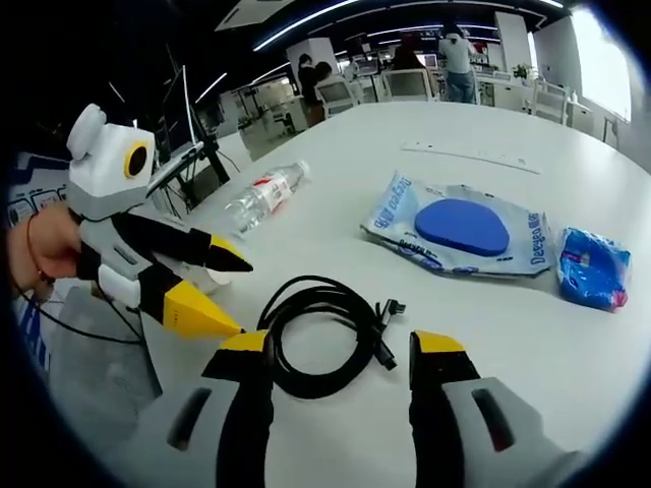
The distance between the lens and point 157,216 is 13.9 cm.
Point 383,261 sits 21.4 cm from the camera.
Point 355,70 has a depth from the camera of 280.0 cm.
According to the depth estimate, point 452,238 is 19.7 cm from the camera.
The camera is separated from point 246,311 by 21.0 cm.
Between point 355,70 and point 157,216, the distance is 387.2 cm.
